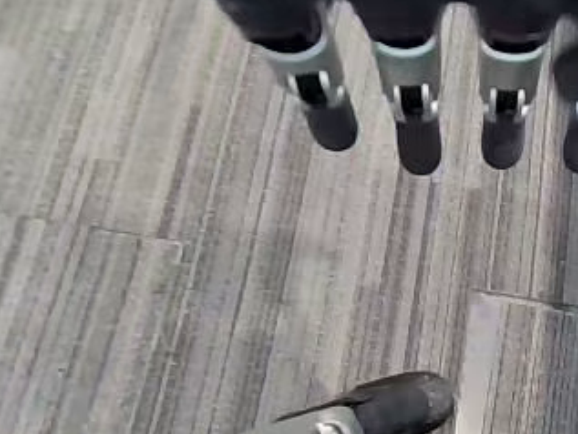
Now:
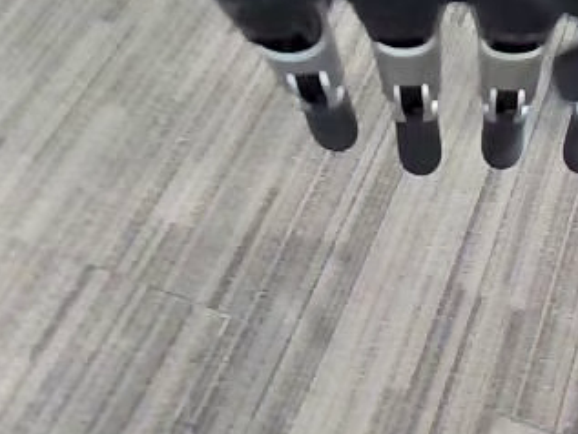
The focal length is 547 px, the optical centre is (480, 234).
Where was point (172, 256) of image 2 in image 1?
[107, 194]
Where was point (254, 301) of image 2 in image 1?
[203, 224]
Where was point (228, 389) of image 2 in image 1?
[200, 313]
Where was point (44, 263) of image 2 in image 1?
out of view
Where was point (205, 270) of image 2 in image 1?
[145, 202]
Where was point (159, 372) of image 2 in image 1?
[124, 310]
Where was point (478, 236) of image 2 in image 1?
hidden
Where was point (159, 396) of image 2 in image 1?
[131, 333]
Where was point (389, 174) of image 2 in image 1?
hidden
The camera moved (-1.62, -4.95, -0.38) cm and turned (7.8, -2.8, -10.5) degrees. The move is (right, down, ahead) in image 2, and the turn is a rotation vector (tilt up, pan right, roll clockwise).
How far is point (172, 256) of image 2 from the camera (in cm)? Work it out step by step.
Same point in image 1: (107, 194)
Lens distortion: small
Without the rotation = (107, 194) rotated by (-7.8, 2.8, 10.5) degrees = (154, 206)
Parallax in y = 206 - 256 = -50 px
Pixels from centre = 206 - 234 = -28 px
Depth = (focal length * move down - pixels from centre * move ahead) / parallax = (547 * (-4.95) - (-28) * (-0.38)) / (-50) = (-2707.65 - 10.64) / (-50) = -2718.29 / (-50) = 54.4 cm
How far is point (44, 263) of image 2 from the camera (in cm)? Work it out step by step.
Same point in image 1: out of view, so can't triangulate
Depth ~ 53.3 cm
